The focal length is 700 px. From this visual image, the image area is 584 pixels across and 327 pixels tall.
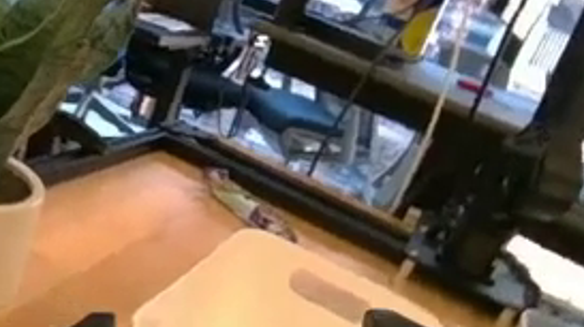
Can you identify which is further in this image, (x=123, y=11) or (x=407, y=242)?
(x=407, y=242)

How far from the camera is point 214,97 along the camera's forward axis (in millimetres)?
2581

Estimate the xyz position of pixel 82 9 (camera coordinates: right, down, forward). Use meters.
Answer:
(-0.098, -0.072, 0.317)

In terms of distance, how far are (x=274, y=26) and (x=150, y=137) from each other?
46.5cm

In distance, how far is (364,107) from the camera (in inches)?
44.44

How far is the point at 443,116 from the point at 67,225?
27.05 inches

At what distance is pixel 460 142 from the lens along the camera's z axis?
3.560 feet

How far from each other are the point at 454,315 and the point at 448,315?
1.1 cm

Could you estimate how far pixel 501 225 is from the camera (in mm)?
745

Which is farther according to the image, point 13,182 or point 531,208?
point 531,208

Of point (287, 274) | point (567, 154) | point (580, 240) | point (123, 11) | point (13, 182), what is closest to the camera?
point (123, 11)

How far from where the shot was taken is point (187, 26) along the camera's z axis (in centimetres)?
234.8

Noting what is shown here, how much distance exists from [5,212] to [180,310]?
0.11 metres

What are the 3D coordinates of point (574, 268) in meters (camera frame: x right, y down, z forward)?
(0.383, 0.149, 1.042)

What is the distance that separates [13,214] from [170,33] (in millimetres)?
1825

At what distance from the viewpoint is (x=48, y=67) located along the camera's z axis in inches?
12.96

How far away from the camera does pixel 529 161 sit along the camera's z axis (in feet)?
2.35

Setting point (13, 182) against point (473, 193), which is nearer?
point (13, 182)

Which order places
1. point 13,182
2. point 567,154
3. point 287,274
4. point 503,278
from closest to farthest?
point 13,182 → point 287,274 → point 567,154 → point 503,278

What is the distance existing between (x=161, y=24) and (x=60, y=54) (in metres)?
1.97

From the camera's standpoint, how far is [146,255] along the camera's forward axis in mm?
554

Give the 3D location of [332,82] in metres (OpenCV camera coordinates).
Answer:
(0.056, -0.126, 1.140)

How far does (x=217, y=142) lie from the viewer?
87.0 centimetres
